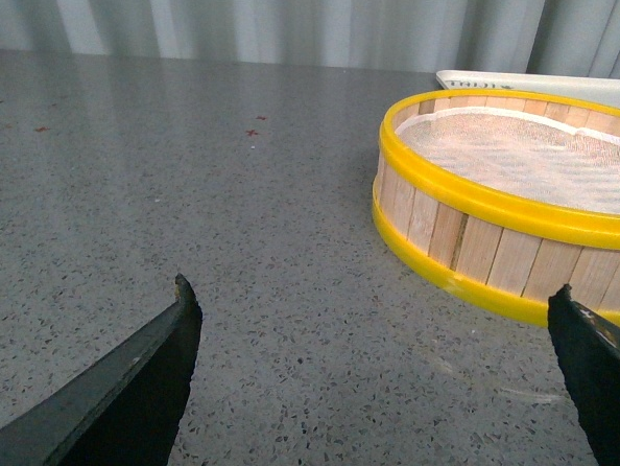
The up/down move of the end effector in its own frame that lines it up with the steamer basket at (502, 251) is 4.5 cm down.
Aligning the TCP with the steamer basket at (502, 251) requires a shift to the right.
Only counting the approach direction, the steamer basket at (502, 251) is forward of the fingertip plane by 9.2 cm.
